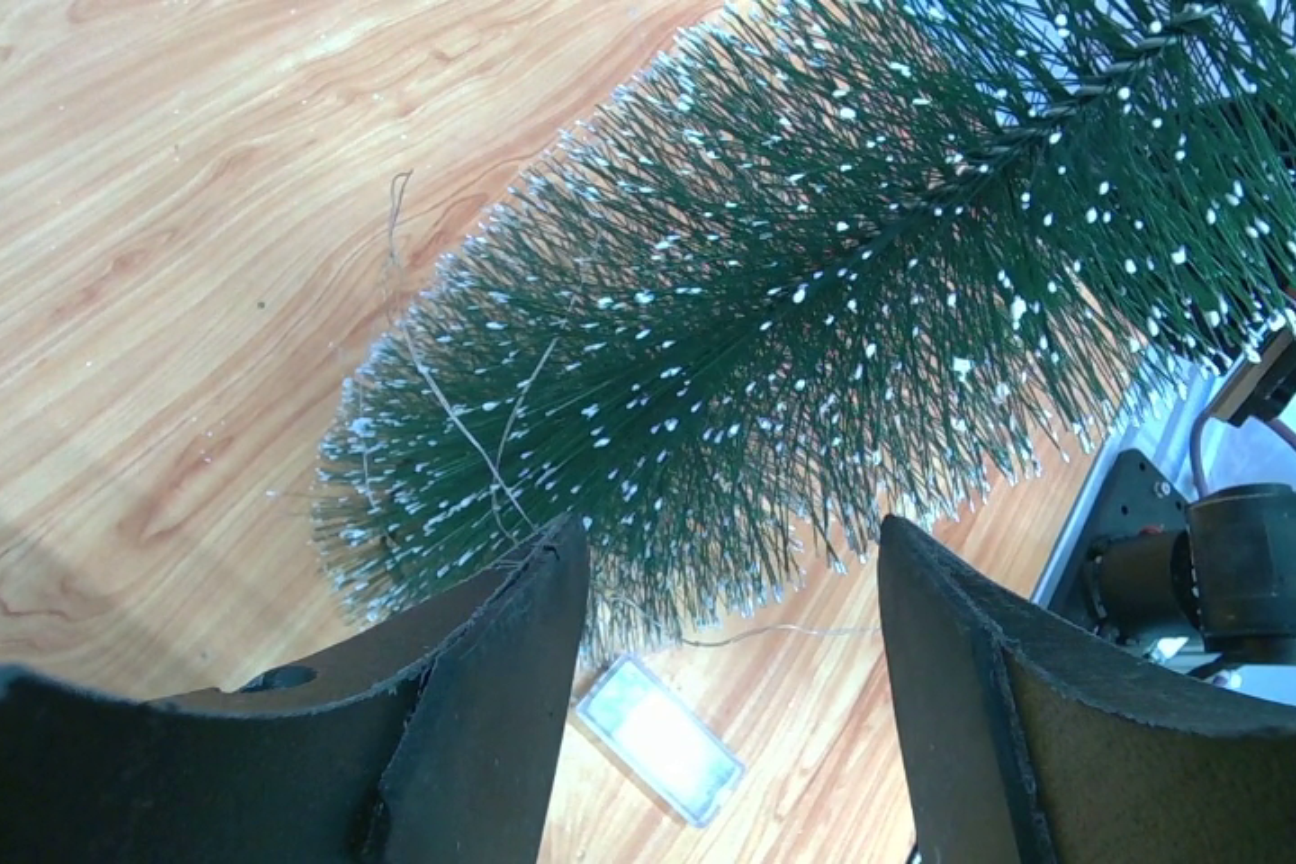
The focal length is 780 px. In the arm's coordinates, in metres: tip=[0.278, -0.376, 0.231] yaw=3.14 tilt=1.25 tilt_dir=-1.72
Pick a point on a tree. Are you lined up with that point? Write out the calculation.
Tree: at (884, 243)
Spot straight below the gripper: (699, 544)
Gap right in the picture ≈ 0.013 m
Gap up in the picture ≈ 0.046 m
Picture right, in the arm's axes = (cos(yaw), sin(yaw)) = (cos(3.14), sin(3.14)) = (-1.000, 0.002)
Picture up, in the arm's axes = (-sin(yaw), cos(yaw)) = (-0.002, -1.000)
Move = gap right × picture right + gap up × picture up = 0.013 × (-1.000, 0.002) + 0.046 × (-0.002, -1.000) = (-0.013, -0.046) m
Goal = tip + move = (0.278, -0.376) + (-0.013, -0.046) = (0.265, -0.422) m
Length of the move = √((-0.013)² + (-0.046)²) = 0.048 m
Lined up (within 0.02 m)? 0.048 ≥ 0.02, so no
